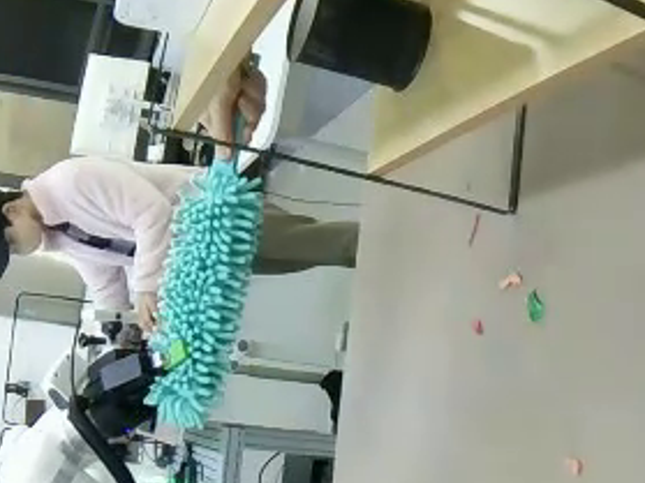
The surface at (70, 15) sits 4.391 m from the camera.
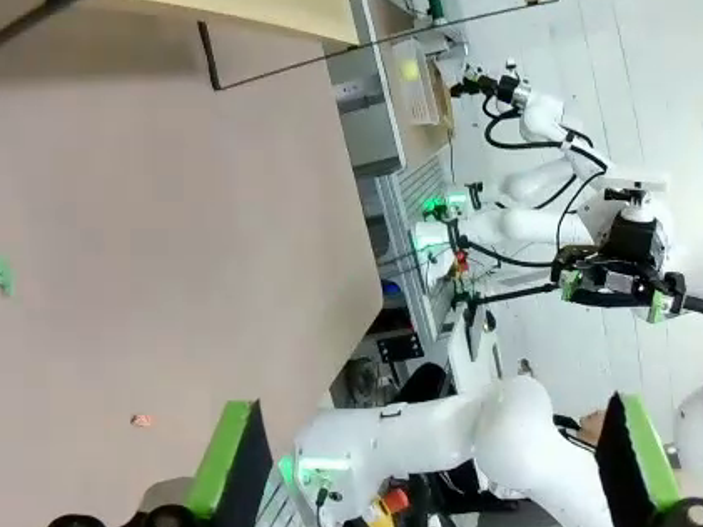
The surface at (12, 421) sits 0.326 m from the camera.
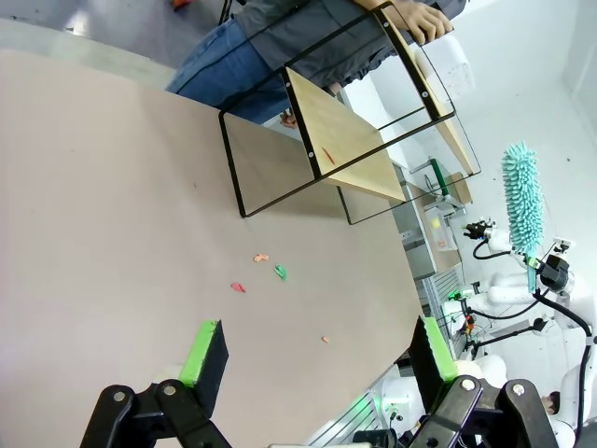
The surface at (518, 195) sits 0.654 m from the camera.
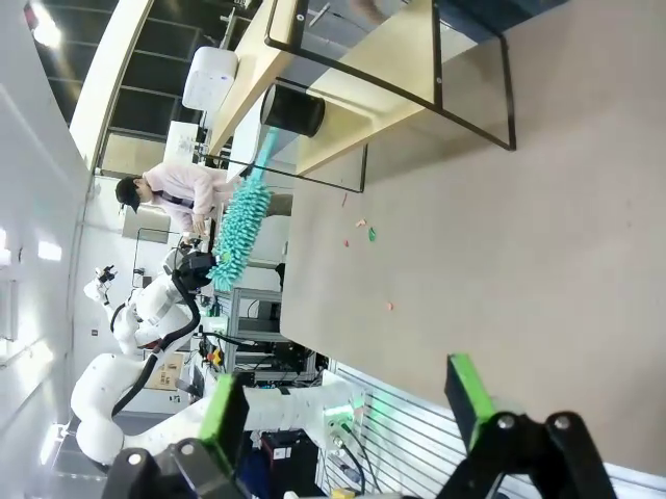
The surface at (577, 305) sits 0.387 m from the camera.
